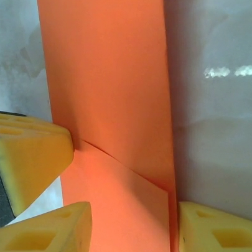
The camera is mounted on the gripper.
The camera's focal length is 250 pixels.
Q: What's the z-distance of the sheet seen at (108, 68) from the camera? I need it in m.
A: Around 0.098 meters.
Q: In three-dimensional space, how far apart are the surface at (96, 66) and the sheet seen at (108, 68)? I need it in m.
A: Around 0.008 meters, point to point.
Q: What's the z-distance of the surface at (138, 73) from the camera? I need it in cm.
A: Close to 8.8 centimeters.
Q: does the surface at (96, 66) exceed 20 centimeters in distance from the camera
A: nope
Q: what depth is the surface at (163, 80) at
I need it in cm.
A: It's about 8.1 centimeters away.
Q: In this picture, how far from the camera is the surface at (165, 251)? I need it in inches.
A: About 3.7 inches.
